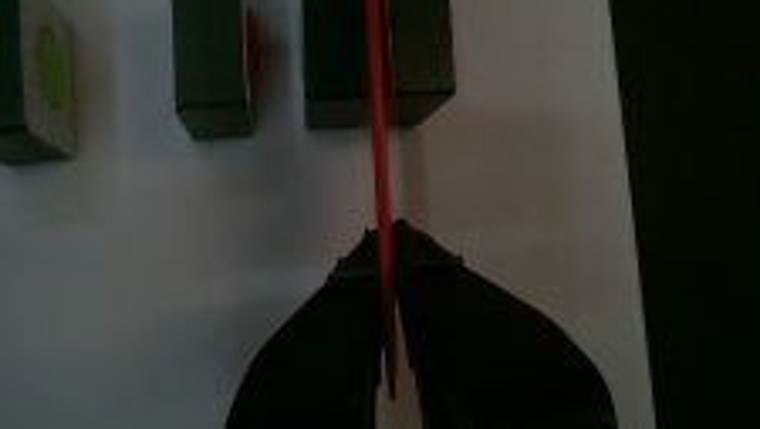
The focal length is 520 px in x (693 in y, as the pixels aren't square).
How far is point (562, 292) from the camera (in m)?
0.17
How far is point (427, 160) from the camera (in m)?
0.17
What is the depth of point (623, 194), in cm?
17.8
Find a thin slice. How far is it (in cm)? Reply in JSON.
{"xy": [214, 38], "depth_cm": 12.7}
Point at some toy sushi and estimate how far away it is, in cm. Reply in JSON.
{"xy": [336, 35], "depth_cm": 13.3}
